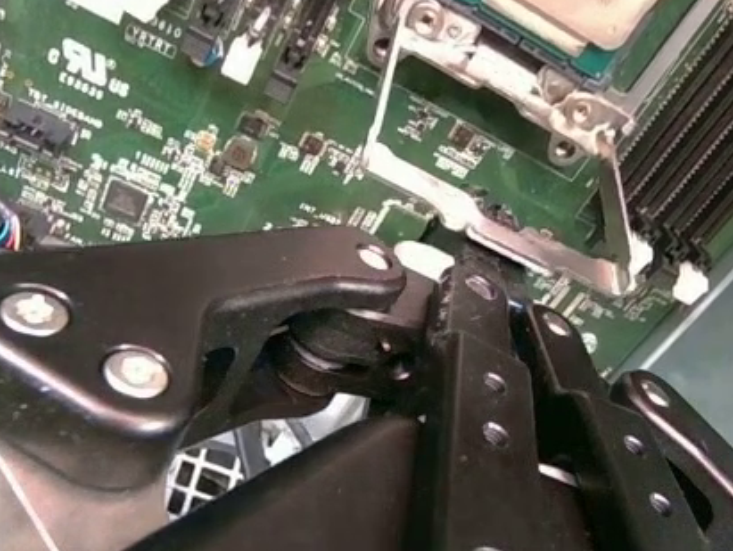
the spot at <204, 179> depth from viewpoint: 202 millimetres
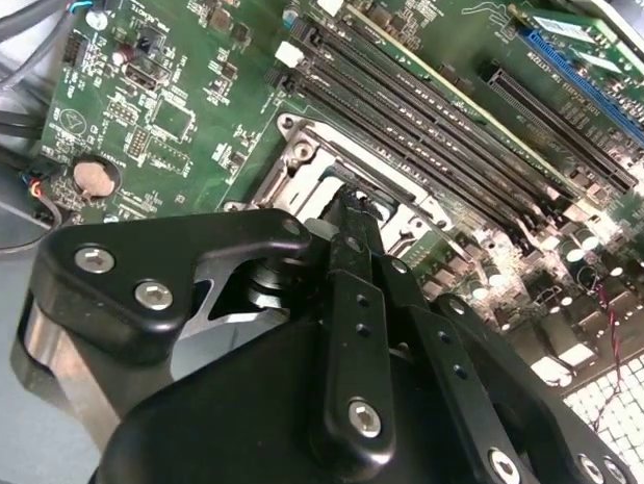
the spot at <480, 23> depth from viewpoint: 161 millimetres
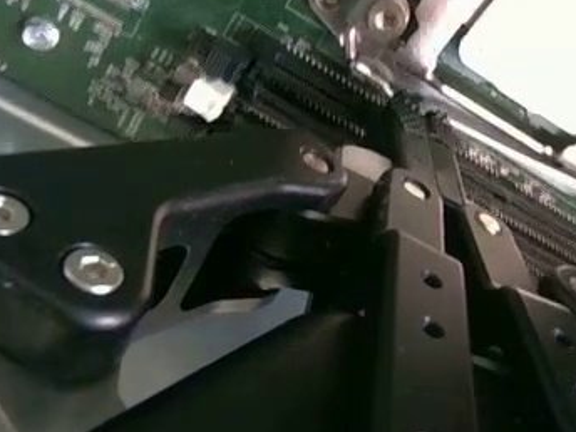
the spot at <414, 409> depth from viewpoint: 68 millimetres
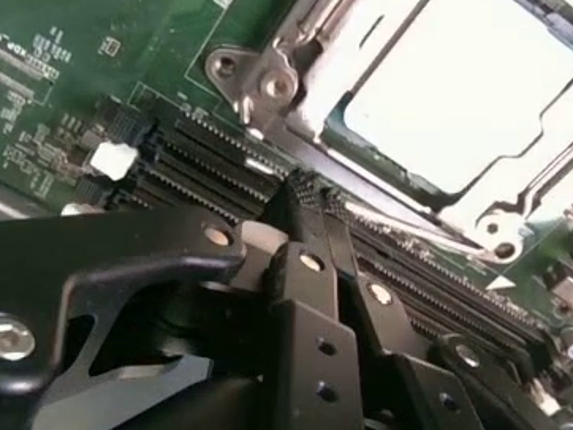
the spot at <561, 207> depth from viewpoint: 174 millimetres
